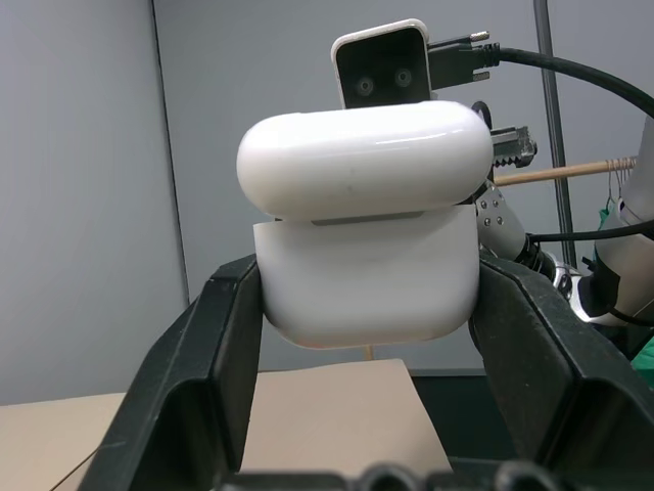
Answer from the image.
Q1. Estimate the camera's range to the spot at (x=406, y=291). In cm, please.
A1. 8.7 cm

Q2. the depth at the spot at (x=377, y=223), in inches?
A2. 3.4 in

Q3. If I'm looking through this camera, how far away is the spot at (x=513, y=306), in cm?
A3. 7.4 cm

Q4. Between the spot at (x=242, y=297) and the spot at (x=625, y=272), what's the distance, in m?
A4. 0.302 m

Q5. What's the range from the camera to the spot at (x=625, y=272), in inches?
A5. 11.0 in

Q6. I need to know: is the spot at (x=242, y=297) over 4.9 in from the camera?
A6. no

